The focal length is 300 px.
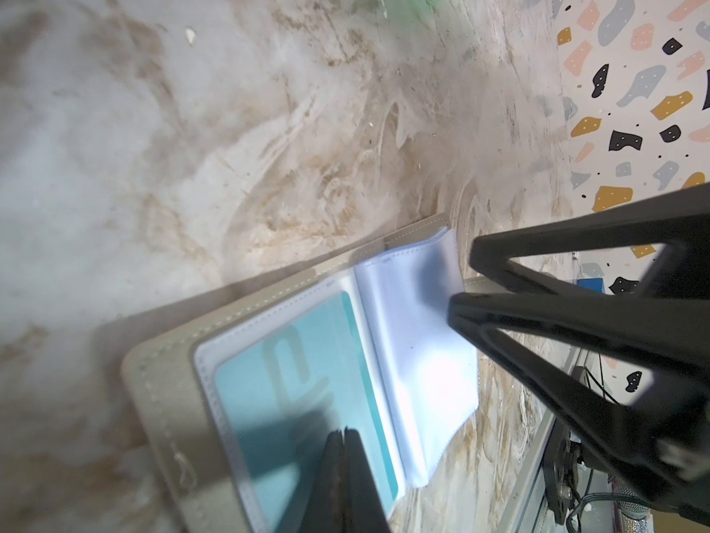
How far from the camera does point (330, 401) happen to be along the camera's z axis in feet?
0.32

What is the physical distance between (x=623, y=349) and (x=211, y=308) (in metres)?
0.11

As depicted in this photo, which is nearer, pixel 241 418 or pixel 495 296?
pixel 241 418

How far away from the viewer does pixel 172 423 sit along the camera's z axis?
0.07 metres

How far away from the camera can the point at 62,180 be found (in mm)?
61

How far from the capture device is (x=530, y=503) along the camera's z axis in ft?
0.83

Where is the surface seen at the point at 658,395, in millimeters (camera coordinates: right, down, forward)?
(86, 34, 87)

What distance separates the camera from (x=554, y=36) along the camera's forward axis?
0.48 m

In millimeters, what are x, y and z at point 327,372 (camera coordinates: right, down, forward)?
(-10, 34, 99)

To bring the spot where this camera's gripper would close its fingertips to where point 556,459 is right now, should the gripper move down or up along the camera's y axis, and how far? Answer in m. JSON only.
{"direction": "down", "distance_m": 0.116}

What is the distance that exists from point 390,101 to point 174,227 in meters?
0.12

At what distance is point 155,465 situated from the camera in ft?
0.22

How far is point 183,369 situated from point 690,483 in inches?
5.37

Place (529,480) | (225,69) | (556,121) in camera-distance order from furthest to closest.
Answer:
(556,121), (529,480), (225,69)

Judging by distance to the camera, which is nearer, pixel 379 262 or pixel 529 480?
pixel 379 262

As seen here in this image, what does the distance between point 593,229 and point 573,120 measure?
1.919ft

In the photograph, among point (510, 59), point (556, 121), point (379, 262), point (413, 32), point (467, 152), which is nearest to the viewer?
point (379, 262)

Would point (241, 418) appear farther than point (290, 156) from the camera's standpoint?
No

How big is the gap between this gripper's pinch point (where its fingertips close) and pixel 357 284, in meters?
0.05

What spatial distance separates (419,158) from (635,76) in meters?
0.57

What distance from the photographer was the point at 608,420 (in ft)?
0.33

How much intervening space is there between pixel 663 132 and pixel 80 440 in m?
0.73

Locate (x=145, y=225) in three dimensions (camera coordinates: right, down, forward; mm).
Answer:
(-51, -9, 71)

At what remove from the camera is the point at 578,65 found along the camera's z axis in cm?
53.8

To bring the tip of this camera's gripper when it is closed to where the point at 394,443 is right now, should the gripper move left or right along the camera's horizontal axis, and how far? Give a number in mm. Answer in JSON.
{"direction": "right", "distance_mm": 21}

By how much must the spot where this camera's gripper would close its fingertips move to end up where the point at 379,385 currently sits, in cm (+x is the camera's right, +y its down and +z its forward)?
(1.4, -1.0, 2.7)

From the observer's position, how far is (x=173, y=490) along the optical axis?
0.214 feet
